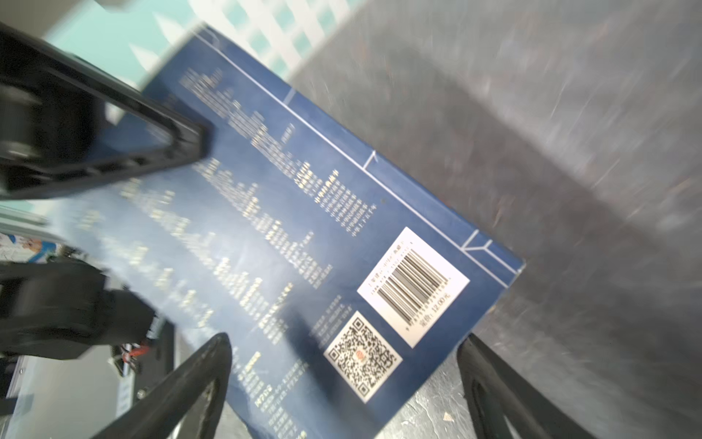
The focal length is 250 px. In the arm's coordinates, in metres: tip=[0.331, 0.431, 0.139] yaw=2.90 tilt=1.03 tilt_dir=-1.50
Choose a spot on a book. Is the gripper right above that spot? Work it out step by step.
Book: at (304, 228)
Going straight down, the gripper lands at: (352, 352)
Error right in the picture ≈ -0.015 m
Error up in the picture ≈ 0.046 m
Picture right, in the arm's axes = (cos(yaw), sin(yaw)) = (cos(2.90), sin(2.90)) = (-0.971, 0.239)
Picture up, in the arm's axes = (-sin(yaw), cos(yaw)) = (-0.239, -0.971)
Move = error right × picture right + error up × picture up = -0.015 × (-0.971, 0.239) + 0.046 × (-0.239, -0.971) = (0.004, -0.048) m
New position = tip + move = (0.331, 0.431) + (0.004, -0.048) = (0.335, 0.383) m
Length of the move = √(0.004² + (-0.048)²) = 0.048 m
Lined up (within 0.02 m)? 0.048 ≥ 0.02, so no
